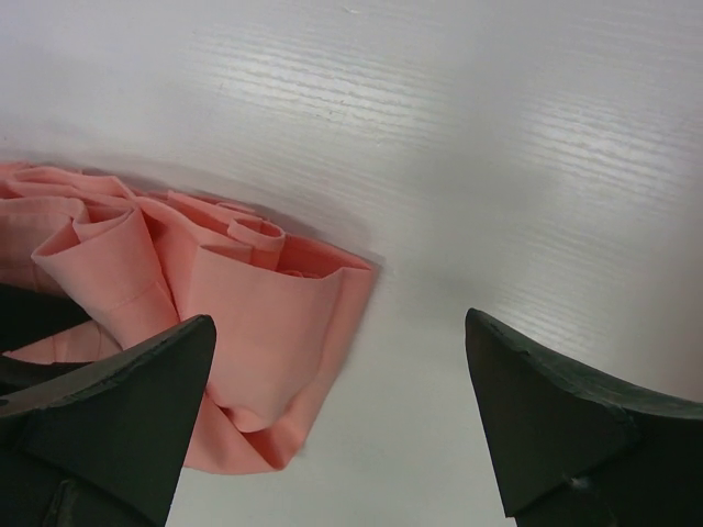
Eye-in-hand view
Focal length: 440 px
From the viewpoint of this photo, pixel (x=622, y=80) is 21.0 centimetres away.
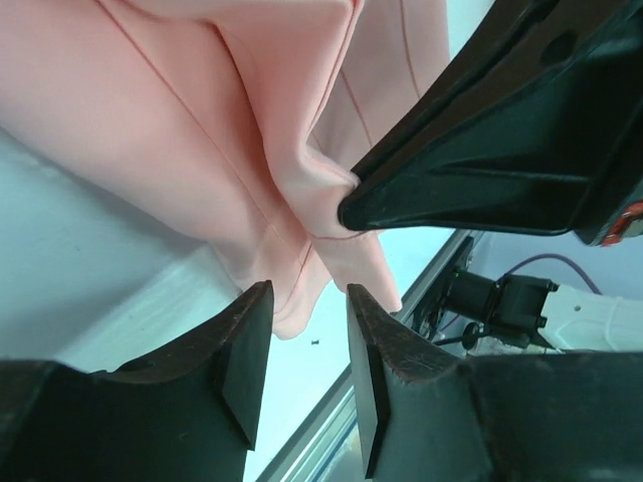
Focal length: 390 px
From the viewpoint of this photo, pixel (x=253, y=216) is 15.8 centimetres away.
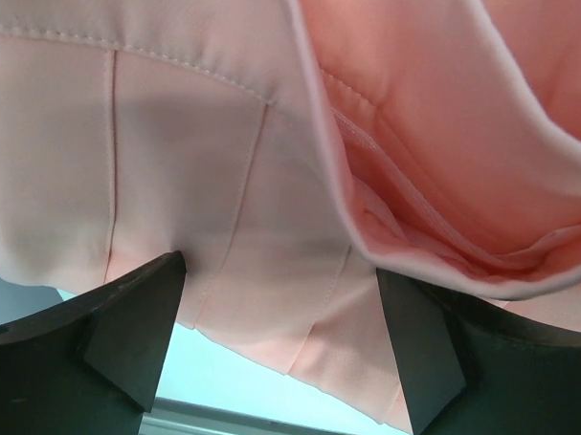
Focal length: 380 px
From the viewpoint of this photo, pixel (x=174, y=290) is 14.1 centimetres away.
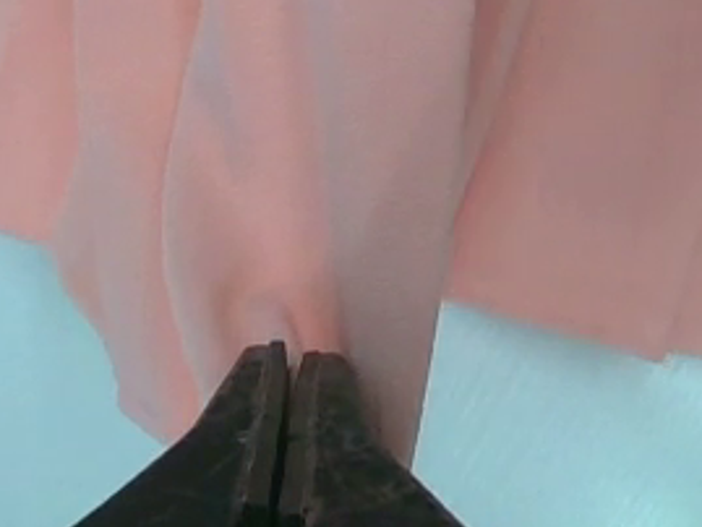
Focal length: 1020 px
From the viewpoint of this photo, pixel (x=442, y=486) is 34.7 centimetres away.
